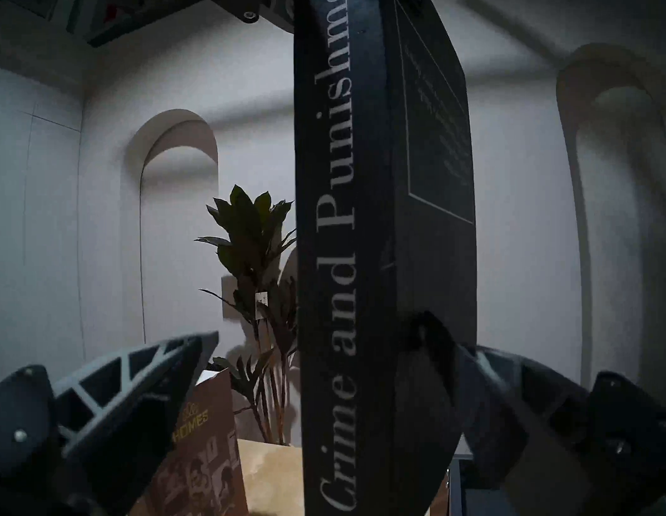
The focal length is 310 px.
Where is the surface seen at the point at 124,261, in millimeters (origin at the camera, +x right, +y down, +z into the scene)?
(-1391, 29, 1902)

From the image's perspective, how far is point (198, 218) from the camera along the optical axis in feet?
6.323

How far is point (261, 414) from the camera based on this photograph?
1.525m

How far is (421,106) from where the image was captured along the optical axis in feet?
0.411

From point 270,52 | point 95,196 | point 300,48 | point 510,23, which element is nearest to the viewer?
point 300,48

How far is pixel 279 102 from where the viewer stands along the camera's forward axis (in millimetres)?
1603

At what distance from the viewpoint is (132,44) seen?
6.116 ft

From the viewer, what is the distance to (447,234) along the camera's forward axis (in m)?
0.156

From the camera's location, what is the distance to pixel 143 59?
183.8cm

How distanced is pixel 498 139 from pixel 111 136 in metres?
2.370

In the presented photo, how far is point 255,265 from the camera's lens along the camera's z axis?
1418mm

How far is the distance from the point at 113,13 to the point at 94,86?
139.5 cm

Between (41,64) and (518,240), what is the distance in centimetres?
306.4

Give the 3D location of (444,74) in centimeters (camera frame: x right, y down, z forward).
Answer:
(6.5, -10.6, 16.7)

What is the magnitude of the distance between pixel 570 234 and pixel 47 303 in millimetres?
2960

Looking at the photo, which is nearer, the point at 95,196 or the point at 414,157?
the point at 414,157

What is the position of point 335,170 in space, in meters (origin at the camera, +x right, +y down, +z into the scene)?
(0.001, -0.030, 0.104)

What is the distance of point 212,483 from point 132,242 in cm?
207.4

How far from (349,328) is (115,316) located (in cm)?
231.5

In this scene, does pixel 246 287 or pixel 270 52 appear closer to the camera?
pixel 246 287

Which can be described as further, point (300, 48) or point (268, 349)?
point (268, 349)

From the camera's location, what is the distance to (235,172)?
166.4cm

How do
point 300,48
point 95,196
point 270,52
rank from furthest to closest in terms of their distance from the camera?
point 95,196, point 270,52, point 300,48
